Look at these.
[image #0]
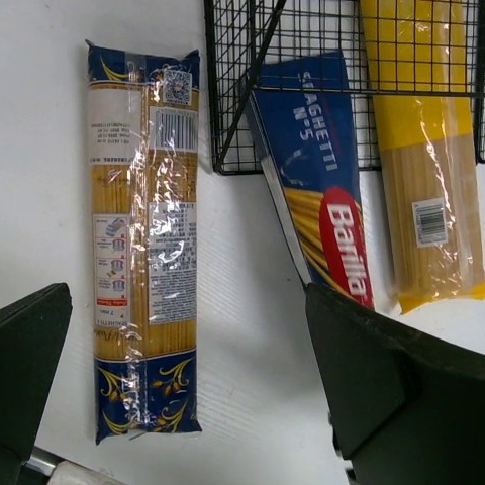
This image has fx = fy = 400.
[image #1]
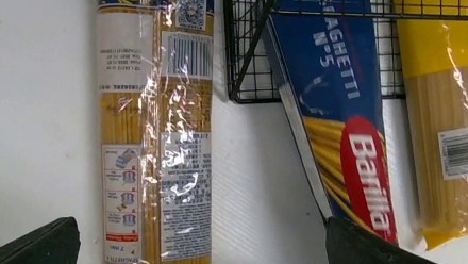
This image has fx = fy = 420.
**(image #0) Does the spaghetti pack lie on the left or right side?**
left

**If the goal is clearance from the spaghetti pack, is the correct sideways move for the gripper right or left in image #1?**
right

